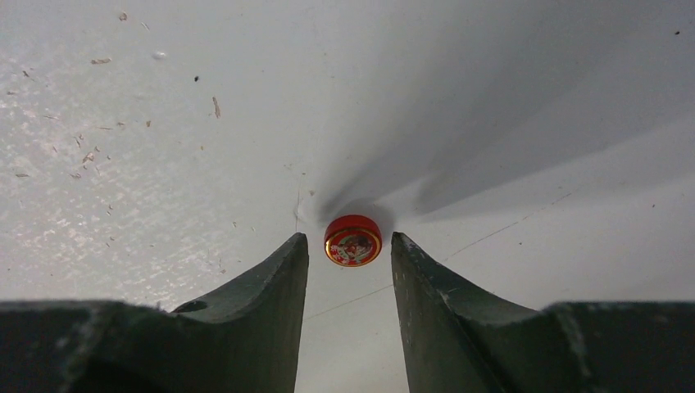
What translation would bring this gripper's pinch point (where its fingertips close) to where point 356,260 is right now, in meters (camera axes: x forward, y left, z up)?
(0.012, -0.003, -0.012)

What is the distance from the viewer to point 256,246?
0.536ft

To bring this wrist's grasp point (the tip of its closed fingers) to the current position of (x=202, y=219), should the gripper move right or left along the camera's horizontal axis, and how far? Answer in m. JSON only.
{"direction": "left", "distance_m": 0.063}

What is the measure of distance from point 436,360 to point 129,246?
0.15 metres

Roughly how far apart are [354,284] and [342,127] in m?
0.09

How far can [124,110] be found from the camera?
0.402 feet

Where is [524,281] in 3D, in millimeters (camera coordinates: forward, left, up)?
(188, -94, -45)

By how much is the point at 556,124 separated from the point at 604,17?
0.04 metres

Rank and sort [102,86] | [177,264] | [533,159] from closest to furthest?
[102,86] → [533,159] → [177,264]

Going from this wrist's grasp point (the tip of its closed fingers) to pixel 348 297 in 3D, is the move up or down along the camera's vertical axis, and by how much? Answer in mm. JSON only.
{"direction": "down", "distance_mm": 36}

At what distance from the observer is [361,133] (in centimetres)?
13.3

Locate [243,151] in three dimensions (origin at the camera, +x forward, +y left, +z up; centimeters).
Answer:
(13.4, 4.1, 1.8)

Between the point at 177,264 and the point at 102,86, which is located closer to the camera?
the point at 102,86

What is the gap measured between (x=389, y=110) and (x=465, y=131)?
0.03 m

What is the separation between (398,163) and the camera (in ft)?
0.46

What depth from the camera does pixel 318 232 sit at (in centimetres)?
16.0

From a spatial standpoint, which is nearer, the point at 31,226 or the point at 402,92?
the point at 402,92

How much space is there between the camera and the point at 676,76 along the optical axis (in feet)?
0.41

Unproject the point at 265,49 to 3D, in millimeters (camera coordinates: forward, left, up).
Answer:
(113, 27, 48)

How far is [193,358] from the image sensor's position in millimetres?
47

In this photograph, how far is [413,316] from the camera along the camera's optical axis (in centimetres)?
9.5

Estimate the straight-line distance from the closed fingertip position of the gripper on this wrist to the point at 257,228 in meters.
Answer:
0.04

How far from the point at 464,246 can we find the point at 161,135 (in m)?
0.14

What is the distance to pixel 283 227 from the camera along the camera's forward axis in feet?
0.52

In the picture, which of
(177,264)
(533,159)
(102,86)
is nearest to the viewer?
(102,86)

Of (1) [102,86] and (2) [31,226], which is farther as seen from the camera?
(2) [31,226]

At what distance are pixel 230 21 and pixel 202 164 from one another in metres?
0.06
